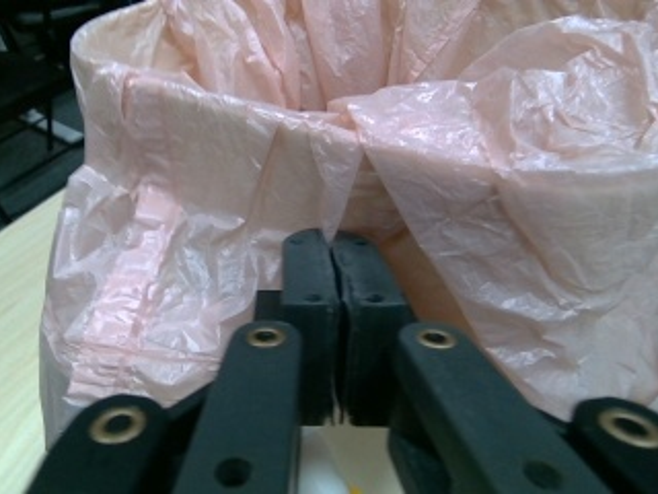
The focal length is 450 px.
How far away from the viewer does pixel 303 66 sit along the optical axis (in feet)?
0.730

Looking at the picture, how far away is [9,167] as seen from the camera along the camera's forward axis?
5.382ft

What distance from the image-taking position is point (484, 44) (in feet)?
0.698

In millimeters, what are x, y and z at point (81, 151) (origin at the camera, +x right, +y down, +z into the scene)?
(-1008, -390, 1726)

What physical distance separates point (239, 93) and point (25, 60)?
162.4 cm

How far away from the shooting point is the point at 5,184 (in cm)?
156.4

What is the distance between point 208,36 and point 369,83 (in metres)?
0.091

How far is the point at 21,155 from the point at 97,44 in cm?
199.9

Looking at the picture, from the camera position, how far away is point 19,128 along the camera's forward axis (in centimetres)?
180.8

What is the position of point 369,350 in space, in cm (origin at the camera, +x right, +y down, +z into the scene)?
(0.7, 1.8, 8.0)

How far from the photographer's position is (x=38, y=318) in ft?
1.357

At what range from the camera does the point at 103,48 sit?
12.8cm

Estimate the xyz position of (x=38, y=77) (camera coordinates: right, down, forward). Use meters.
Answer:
(-0.893, -0.523, 1.286)

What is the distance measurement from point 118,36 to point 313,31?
4.31 inches

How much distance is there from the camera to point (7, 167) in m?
1.640

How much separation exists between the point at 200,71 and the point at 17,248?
442mm

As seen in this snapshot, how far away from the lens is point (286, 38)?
0.196 m
